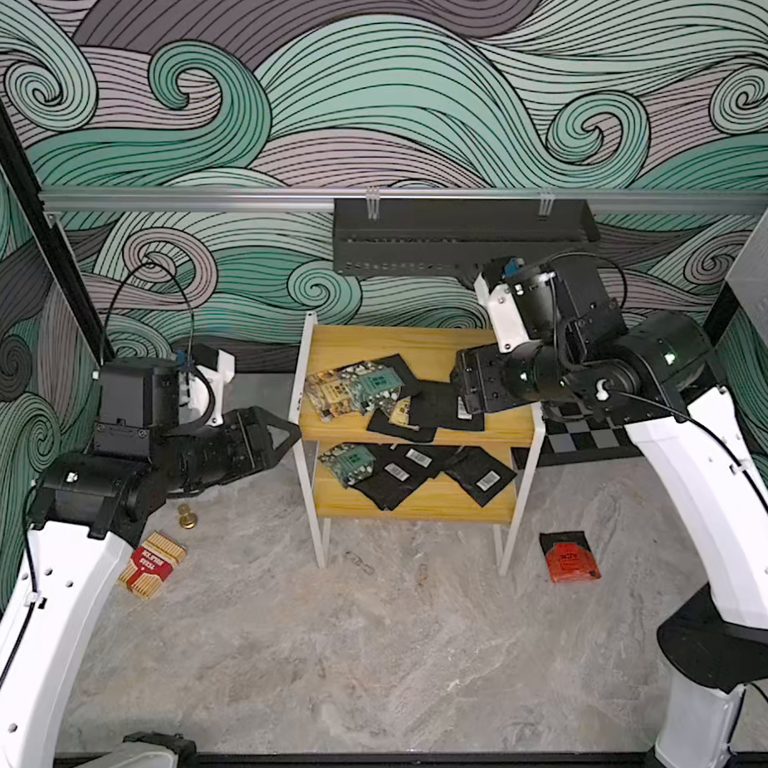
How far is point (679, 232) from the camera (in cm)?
103.6
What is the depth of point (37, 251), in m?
1.014
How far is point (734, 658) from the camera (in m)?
0.466
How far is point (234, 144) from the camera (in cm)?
92.5
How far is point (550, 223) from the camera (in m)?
0.973
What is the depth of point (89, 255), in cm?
107.0
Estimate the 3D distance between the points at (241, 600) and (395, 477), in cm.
31.1
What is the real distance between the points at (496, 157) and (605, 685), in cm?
80.0
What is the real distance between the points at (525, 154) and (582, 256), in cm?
55.3
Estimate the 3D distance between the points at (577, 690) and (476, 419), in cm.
42.9
